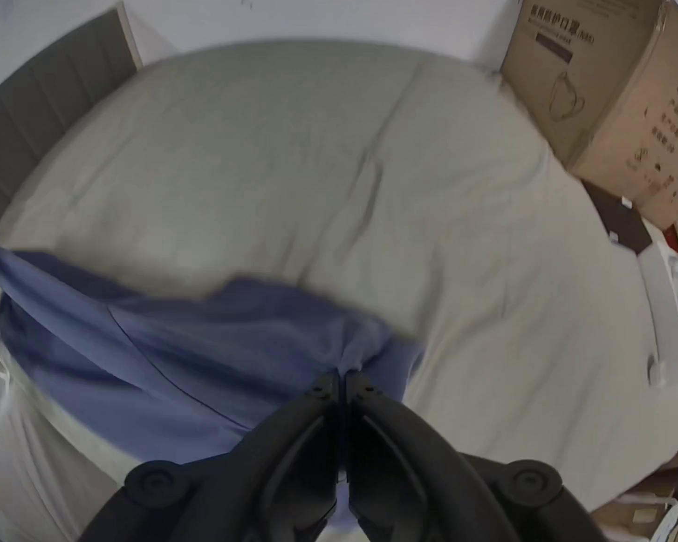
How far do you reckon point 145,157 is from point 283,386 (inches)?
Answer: It's about 18 in.
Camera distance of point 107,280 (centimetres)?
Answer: It's 25 cm away.
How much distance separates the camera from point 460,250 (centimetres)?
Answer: The camera is 28 cm from point 460,250.
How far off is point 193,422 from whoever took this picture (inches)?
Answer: About 7 in from the camera.
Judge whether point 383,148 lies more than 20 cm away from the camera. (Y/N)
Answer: Y
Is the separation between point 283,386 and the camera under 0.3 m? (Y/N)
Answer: Y
